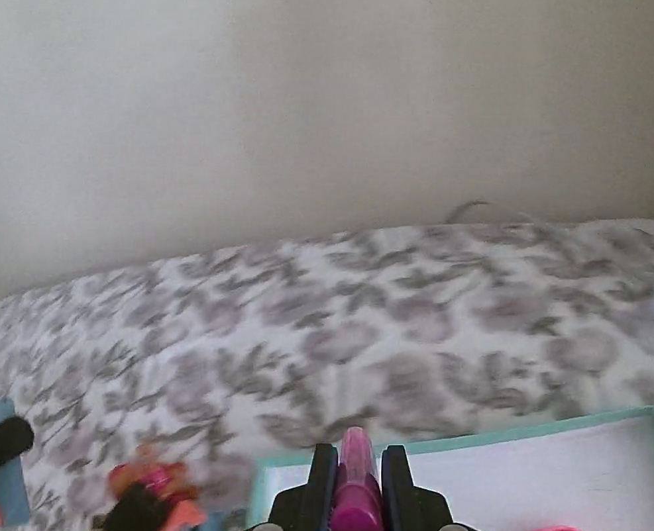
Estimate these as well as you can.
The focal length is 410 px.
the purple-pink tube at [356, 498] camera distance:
3.1 inches
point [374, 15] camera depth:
13.8 inches
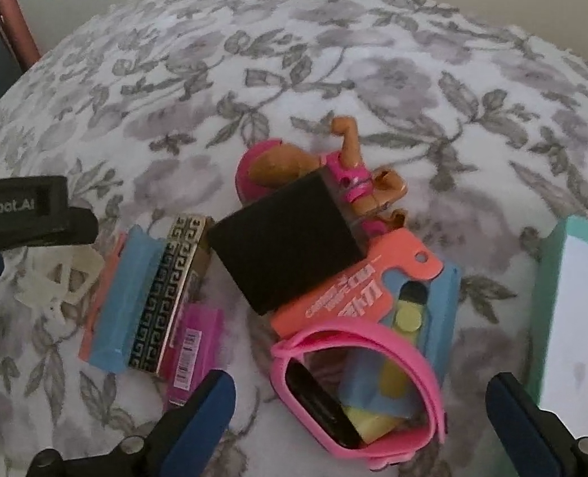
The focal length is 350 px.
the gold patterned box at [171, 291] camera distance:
5.9 inches
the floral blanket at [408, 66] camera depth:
9.1 inches
